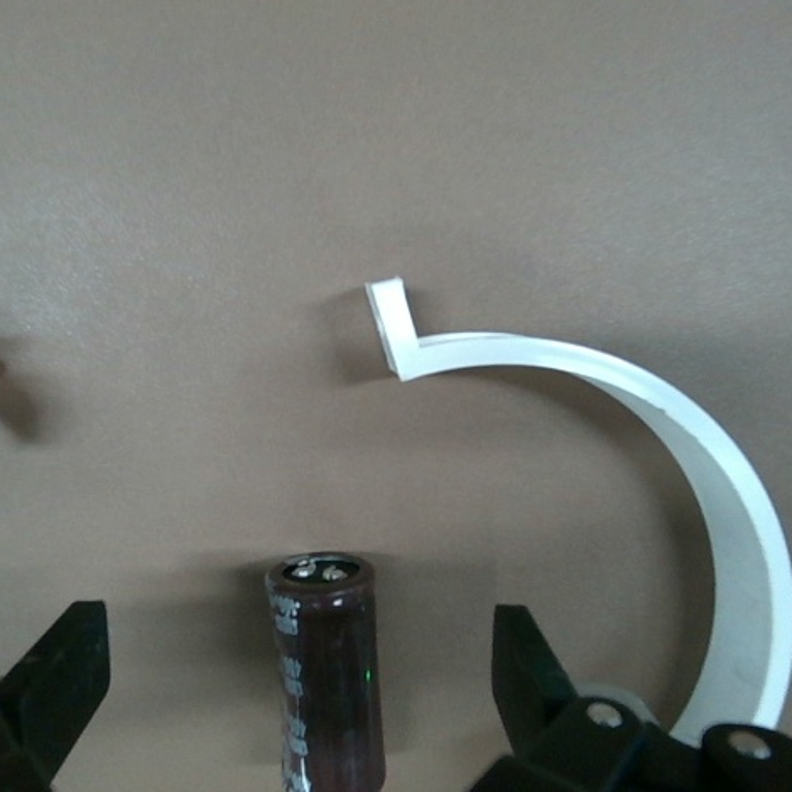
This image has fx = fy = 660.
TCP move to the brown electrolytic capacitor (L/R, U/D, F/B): Right 0.6 centimetres; down 1.1 centimetres; forward 0.3 centimetres
